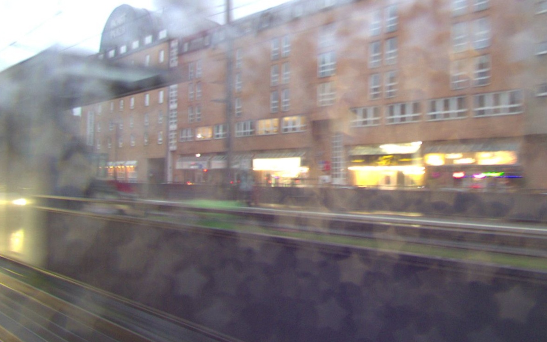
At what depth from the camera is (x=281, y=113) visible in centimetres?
4800

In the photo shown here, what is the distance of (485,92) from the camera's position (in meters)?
32.4

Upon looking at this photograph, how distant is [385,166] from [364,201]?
74.3 feet

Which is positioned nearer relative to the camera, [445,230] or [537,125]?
[445,230]

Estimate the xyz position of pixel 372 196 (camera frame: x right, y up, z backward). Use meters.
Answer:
(3.50, -0.87, -16.02)

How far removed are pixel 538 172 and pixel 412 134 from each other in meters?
9.83

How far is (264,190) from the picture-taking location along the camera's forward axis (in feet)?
66.7

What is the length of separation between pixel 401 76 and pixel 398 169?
297 inches

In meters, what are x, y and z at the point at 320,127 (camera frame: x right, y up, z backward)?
(4.70, 4.21, -45.62)

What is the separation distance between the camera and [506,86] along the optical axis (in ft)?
103

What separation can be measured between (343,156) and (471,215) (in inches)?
1138

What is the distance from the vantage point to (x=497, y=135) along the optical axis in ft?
104

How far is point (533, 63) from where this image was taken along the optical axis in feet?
96.0

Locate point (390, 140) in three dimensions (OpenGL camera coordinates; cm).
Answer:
(990, 250, -3823)

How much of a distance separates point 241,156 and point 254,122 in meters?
4.74

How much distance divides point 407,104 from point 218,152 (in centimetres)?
2556

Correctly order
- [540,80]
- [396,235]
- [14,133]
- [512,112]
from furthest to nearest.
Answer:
[512,112] → [540,80] → [396,235] → [14,133]

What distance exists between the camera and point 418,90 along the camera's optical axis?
36.3 m

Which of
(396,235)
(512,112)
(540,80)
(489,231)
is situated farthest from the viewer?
(512,112)

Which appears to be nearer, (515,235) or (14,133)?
(14,133)

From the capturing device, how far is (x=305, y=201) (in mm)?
17917

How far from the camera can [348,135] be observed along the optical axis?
1635 inches

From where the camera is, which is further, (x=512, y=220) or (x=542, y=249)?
(x=512, y=220)
